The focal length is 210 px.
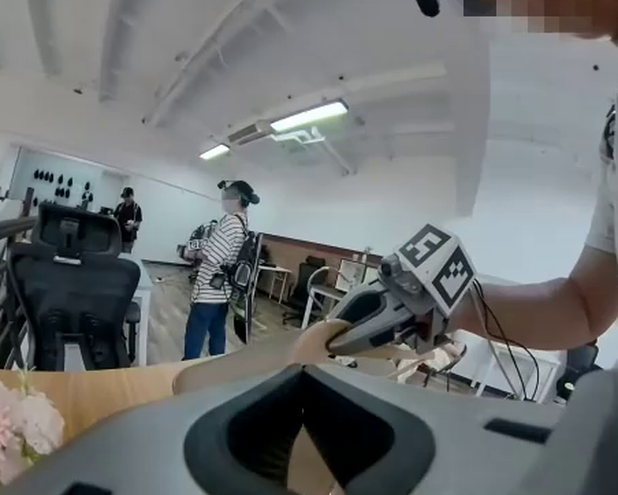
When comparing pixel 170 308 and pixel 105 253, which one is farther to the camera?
pixel 170 308

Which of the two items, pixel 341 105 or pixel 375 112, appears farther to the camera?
pixel 375 112

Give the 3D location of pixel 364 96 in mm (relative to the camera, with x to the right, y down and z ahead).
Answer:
(692, -1874, 2245)

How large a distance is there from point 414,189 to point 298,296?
8.257 ft

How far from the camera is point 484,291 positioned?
220 mm

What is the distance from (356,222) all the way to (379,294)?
332.7 centimetres

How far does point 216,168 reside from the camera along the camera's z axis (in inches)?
203.61

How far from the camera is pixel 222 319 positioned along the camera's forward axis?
1.41 metres

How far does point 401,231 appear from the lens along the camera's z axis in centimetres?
302.0

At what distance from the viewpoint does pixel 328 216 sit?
12.451ft

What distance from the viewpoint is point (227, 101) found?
3.03 metres

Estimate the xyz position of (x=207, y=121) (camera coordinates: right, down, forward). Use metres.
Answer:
(-2.047, -2.652, 3.660)

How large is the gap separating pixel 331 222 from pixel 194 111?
11.378 ft

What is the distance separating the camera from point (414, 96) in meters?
2.00

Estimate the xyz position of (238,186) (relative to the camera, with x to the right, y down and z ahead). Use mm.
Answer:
(-493, -438, 1395)

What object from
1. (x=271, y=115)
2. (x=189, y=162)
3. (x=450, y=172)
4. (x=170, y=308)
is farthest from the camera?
(x=189, y=162)

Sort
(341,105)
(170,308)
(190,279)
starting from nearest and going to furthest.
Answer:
(341,105)
(170,308)
(190,279)

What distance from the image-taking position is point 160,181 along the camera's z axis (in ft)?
14.04

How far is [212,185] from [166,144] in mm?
1595

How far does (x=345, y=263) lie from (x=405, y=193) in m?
1.46

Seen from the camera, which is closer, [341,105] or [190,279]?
[341,105]

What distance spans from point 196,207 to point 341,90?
431.0 centimetres

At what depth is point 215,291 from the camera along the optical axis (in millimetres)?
1284
